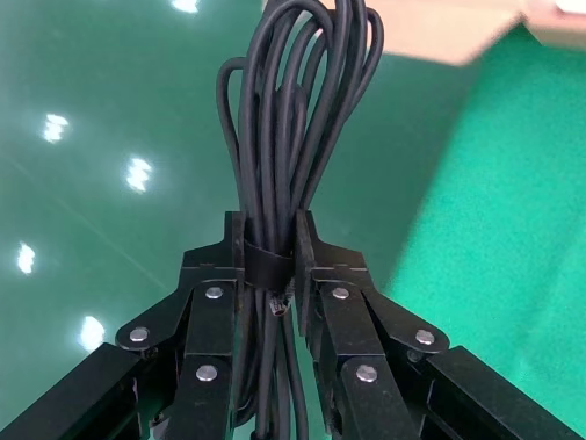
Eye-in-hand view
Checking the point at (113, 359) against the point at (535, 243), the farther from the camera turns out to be the point at (535, 243).
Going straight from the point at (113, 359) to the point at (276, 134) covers 8.6 centimetres.
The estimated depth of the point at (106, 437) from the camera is 9.1 centimetres.
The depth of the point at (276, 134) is 15.8 centimetres.
